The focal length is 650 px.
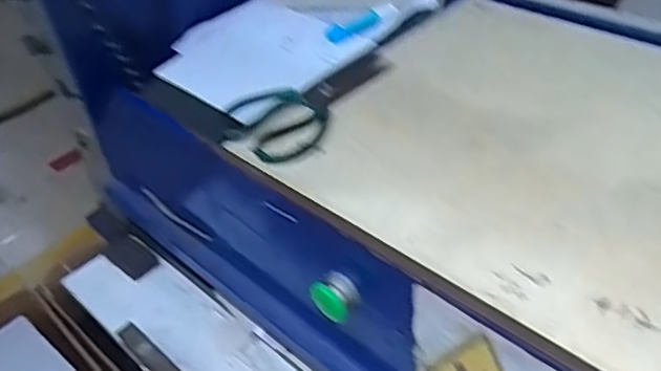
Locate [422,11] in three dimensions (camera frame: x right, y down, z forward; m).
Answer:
(0.118, -0.224, 0.835)

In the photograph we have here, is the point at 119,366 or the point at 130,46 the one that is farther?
the point at 119,366

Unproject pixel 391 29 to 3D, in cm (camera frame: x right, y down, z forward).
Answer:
(7.6, -19.2, 80.6)

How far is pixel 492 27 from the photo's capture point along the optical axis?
0.788m

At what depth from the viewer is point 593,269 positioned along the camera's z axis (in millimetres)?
487

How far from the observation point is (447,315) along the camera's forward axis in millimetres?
492

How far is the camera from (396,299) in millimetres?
590

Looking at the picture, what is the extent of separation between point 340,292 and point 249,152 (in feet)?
0.542

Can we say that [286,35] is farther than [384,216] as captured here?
Yes

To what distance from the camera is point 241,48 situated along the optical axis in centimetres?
85.7

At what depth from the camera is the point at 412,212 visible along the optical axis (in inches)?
21.79

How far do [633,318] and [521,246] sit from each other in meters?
0.096

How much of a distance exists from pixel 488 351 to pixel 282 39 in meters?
0.527

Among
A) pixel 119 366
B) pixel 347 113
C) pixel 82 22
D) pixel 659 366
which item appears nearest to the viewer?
pixel 659 366

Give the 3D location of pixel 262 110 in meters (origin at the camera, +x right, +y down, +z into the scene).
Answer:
(-0.071, -0.079, 0.685)

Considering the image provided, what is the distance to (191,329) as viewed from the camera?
2.666 ft

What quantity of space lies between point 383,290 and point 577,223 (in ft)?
0.588

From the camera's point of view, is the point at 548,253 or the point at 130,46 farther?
the point at 130,46

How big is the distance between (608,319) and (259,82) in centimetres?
50.5

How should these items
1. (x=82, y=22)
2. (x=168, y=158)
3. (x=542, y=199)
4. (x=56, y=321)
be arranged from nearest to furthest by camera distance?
(x=542, y=199), (x=82, y=22), (x=168, y=158), (x=56, y=321)

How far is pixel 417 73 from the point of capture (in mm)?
719

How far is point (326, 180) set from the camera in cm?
59.1

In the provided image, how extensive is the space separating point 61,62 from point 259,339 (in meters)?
0.438
